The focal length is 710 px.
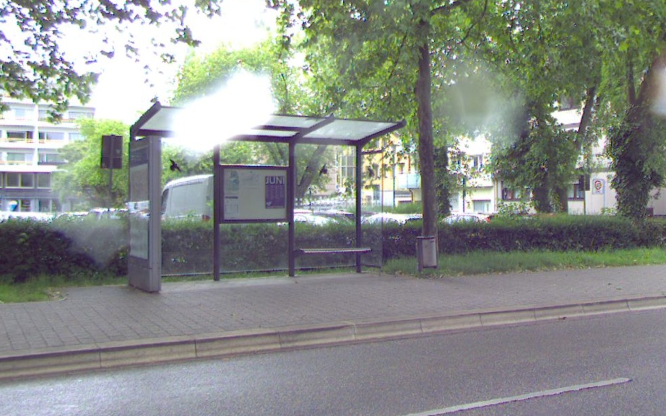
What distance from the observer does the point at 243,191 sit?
13.2 metres

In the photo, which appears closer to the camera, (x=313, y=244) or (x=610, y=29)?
(x=610, y=29)

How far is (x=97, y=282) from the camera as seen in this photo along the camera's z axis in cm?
1180

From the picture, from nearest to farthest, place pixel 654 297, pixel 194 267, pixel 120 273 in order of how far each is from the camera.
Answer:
pixel 654 297
pixel 120 273
pixel 194 267

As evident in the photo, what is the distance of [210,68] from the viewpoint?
137 feet

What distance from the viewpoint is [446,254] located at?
49.1 ft

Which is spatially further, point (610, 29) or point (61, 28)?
point (61, 28)

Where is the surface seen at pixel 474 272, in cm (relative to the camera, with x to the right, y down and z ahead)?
(263, 114, 1316)

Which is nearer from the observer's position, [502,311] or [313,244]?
[502,311]

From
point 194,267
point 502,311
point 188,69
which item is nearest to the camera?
point 502,311

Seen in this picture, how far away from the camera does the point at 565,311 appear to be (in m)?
10.3

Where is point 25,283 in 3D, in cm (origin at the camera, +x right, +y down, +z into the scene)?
(-478, 113, 1127)

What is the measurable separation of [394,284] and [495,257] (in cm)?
415

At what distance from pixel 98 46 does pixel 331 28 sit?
3.92 metres

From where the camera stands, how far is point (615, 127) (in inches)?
824

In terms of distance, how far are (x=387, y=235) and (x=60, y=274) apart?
763 centimetres

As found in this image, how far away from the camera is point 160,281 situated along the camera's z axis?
11.9 meters

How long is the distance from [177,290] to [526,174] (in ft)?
58.6

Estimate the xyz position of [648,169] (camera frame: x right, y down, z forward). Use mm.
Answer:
(9620, -1134, 21400)

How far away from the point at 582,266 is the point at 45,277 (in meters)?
10.3

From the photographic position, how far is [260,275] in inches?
499

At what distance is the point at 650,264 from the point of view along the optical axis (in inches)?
587

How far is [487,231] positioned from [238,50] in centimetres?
2589
